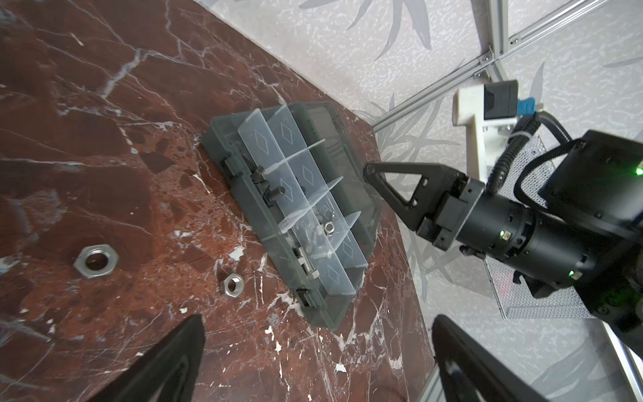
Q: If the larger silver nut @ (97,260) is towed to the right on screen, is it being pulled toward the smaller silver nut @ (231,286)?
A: Yes
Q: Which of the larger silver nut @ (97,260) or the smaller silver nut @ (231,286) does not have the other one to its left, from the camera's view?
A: The larger silver nut
